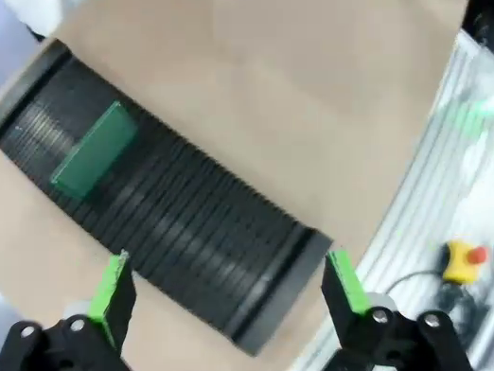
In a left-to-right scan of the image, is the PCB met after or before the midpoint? before
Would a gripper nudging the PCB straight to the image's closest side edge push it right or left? left
